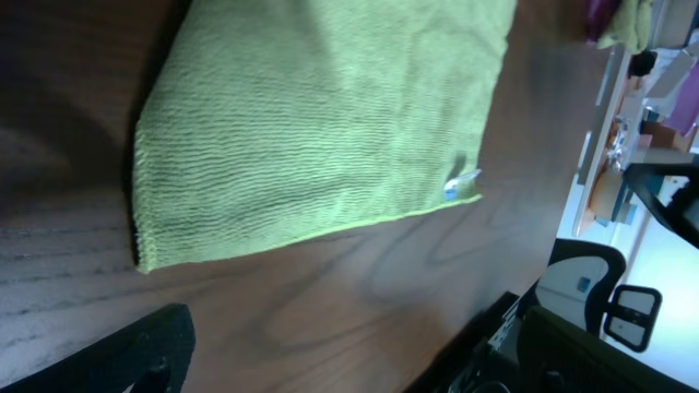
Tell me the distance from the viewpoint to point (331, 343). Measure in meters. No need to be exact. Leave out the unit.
0.25

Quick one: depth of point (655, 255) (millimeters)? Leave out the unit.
2608

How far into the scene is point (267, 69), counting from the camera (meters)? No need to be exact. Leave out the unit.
0.15

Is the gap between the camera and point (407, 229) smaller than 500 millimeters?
yes

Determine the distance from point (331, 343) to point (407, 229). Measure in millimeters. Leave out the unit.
103

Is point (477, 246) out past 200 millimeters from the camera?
yes

